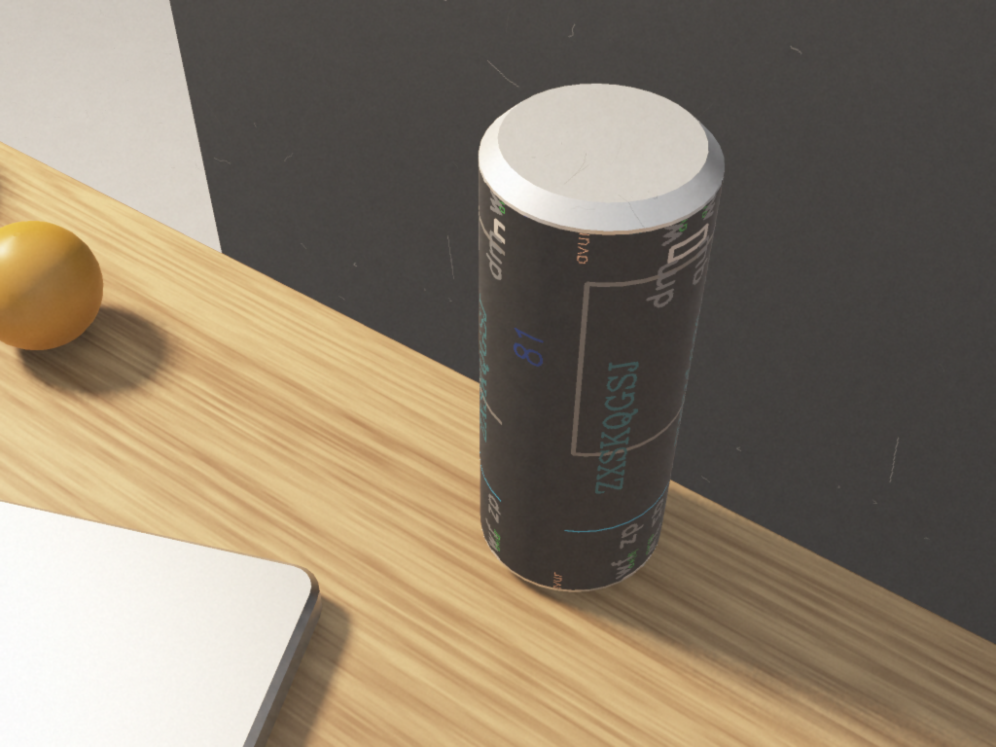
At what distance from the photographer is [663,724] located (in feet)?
0.97

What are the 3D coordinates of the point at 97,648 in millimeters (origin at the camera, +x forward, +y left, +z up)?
(296, 103, -71)

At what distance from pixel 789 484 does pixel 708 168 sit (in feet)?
2.01

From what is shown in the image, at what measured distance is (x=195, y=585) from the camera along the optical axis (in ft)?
1.02

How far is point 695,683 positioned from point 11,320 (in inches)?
9.32

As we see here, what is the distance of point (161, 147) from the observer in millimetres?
1886

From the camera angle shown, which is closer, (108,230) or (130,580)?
(130,580)

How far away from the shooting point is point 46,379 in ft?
1.25

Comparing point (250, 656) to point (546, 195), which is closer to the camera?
point (546, 195)

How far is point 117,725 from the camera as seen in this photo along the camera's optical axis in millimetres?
281

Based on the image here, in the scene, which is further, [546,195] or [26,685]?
[26,685]

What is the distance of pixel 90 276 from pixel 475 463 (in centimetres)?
14.1

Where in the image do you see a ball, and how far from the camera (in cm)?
(46, 285), 36.4 cm

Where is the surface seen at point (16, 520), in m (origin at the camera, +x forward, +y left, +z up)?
(0.325, 0.136, -0.042)

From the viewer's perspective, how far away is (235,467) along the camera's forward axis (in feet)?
1.17

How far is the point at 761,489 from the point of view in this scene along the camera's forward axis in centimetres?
83.9

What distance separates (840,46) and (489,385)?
404 millimetres

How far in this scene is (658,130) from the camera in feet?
0.81
